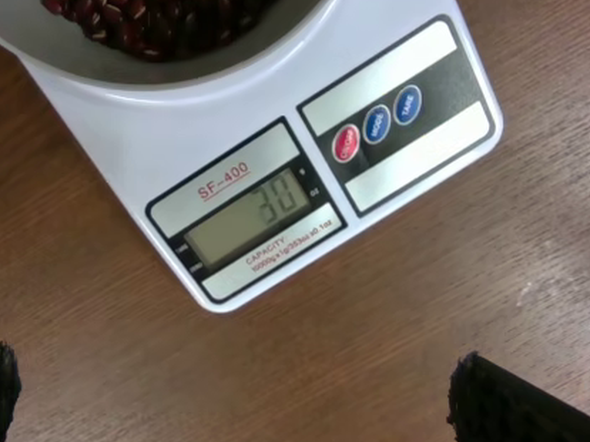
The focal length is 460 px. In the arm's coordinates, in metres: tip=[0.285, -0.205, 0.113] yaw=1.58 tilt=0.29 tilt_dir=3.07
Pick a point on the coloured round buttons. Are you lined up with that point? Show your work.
Coloured round buttons: at (375, 124)
Going straight down, the gripper lands at: (234, 251)
Gap right in the image ≈ 0.057 m
Gap up in the image ≈ 0.053 m
Image right, in the arm's axes = (cos(yaw), sin(yaw)) = (cos(1.58), sin(1.58)) = (-0.009, 1.000)
Image up, in the arm's axes = (-sin(yaw), cos(yaw)) = (-1.000, -0.009)
Move = gap right × image right + gap up × image up = 0.057 × (-0.009, 1.000) + 0.053 × (-1.000, -0.009) = (-0.054, 0.057) m
New position = tip + move = (0.285, -0.205) + (-0.054, 0.057) = (0.231, -0.148) m
Distance to move = √((-0.054)² + 0.057²) = 0.079 m
Lined up (within 0.02 m)? 0.079 ≥ 0.02, so no
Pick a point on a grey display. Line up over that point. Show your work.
Grey display: at (260, 227)
Going straight down, the gripper lands at: (234, 251)
Gap right in the image ≈ 0.010 m
Gap up in the image ≈ 0.011 m
Image right, in the arm's axes = (cos(yaw), sin(yaw)) = (cos(1.58), sin(1.58)) = (-0.009, 1.000)
Image up, in the arm's axes = (-sin(yaw), cos(yaw)) = (-1.000, -0.009)
Move = gap right × image right + gap up × image up = 0.010 × (-0.009, 1.000) + 0.011 × (-1.000, -0.009) = (-0.011, 0.010) m
New position = tip + move = (0.285, -0.205) + (-0.011, 0.010) = (0.274, -0.195) m
Distance to move = √((-0.011)² + 0.010²) = 0.015 m
Lined up already (within 0.02 m)? 0.015 < 0.02, so yes
